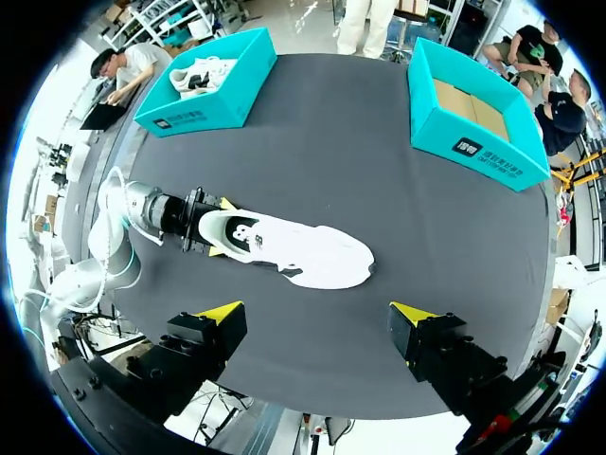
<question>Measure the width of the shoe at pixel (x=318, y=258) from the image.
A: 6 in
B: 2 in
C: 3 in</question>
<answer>C</answer>
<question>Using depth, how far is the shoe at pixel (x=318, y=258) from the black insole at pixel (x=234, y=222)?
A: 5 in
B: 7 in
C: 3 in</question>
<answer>B</answer>
